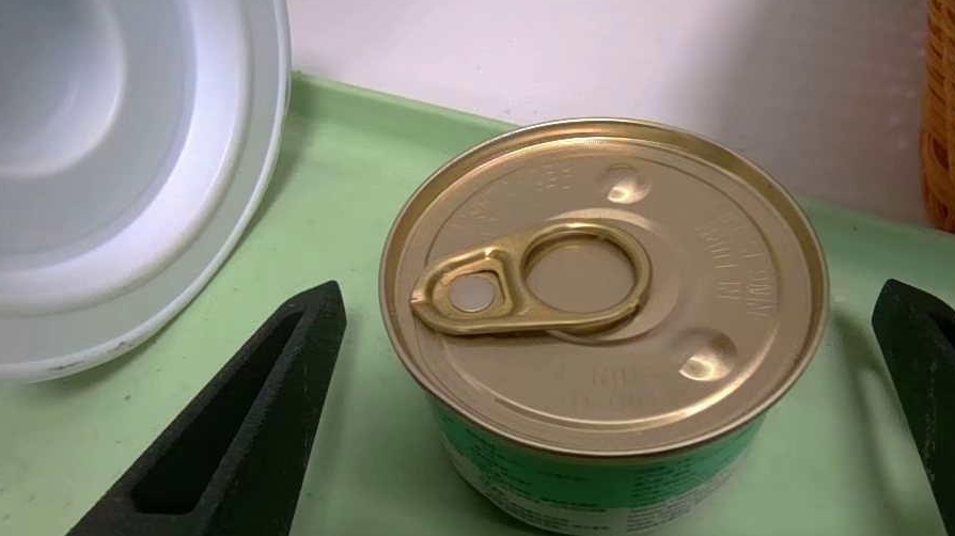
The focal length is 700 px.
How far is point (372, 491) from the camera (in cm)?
12.9
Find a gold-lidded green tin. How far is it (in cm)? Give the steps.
Pixel: (604, 318)
Endpoints: (420, 187), (756, 428)
Span in pixels = sqrt((756 - 420)**2 + (428 - 187)**2) = 413 px
Physical span ~ 6.2 cm
Distance from the camera = focal length * physical span / span in pixels = 700 * 6.2 / 413 = 10.5 cm
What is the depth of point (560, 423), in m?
0.091
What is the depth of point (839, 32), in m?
0.214
